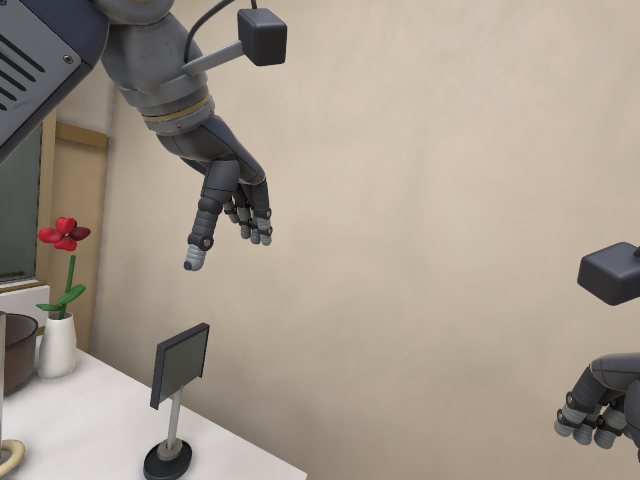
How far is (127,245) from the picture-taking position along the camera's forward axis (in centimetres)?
131.1

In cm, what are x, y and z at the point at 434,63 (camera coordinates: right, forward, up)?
(33.4, 82.5, 51.4)

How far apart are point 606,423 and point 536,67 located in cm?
84.0

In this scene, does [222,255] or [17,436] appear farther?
[222,255]

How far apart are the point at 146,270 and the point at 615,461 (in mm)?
1719

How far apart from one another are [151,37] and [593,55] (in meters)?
1.001

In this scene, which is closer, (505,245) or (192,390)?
(505,245)

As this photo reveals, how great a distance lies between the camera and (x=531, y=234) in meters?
0.777

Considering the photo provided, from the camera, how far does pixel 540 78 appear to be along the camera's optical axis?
29.28 inches

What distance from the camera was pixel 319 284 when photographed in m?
1.001

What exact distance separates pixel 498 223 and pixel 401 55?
0.574 metres

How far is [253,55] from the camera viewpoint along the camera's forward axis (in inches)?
6.72

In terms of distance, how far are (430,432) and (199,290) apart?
0.992 meters

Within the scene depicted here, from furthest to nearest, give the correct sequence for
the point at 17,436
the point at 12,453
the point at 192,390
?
1. the point at 192,390
2. the point at 17,436
3. the point at 12,453

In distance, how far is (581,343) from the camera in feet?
2.486

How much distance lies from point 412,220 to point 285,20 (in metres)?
0.806

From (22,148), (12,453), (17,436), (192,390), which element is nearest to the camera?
(12,453)

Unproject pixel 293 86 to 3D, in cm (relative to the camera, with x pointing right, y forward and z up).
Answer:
(-9.1, 97.7, 53.0)

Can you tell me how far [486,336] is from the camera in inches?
32.83

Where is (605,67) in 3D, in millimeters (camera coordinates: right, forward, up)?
(705, 698, 426)

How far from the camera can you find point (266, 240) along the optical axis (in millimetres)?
367

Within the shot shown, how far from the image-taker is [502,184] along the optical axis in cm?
79.1
